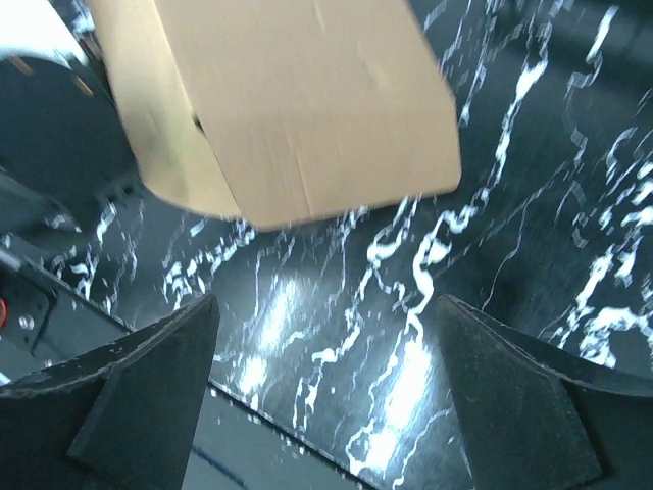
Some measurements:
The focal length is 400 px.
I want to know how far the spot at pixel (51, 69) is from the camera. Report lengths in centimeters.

About 15 centimeters

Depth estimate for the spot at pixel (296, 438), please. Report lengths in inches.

About 14 inches

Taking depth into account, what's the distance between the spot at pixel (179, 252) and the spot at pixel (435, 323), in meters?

About 0.26 meters

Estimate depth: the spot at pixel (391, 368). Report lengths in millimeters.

About 335 millimeters

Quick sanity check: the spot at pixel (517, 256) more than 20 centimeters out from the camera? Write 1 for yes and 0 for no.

1

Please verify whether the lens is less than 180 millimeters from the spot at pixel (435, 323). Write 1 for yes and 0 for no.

0

